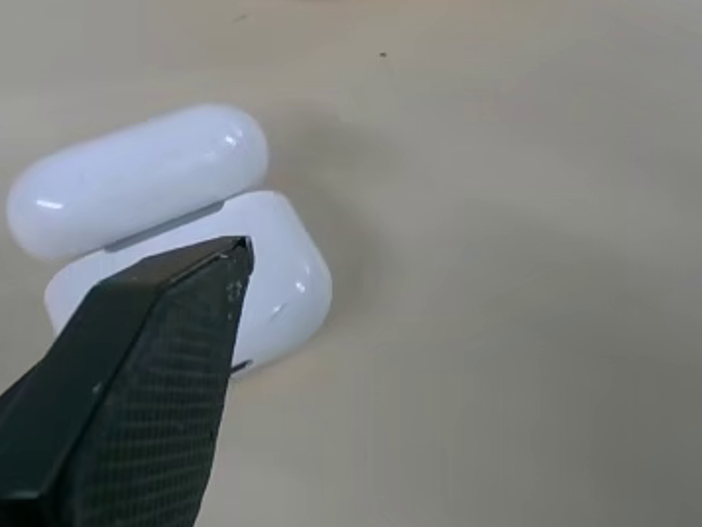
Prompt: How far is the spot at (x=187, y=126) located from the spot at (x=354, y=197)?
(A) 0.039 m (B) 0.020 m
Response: A

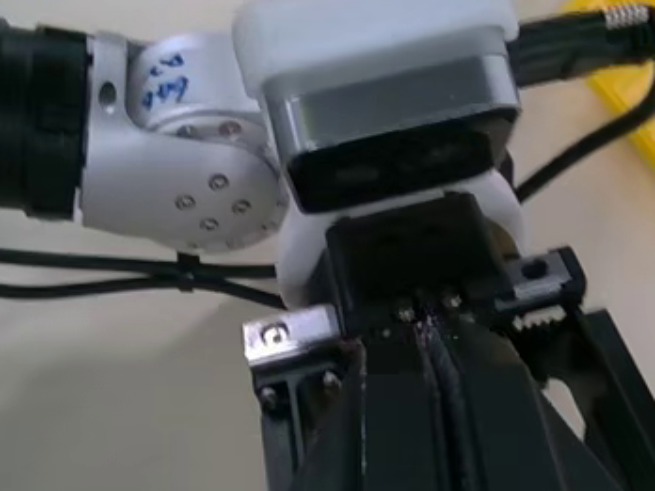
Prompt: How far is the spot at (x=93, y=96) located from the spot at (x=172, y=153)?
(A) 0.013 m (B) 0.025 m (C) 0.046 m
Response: B

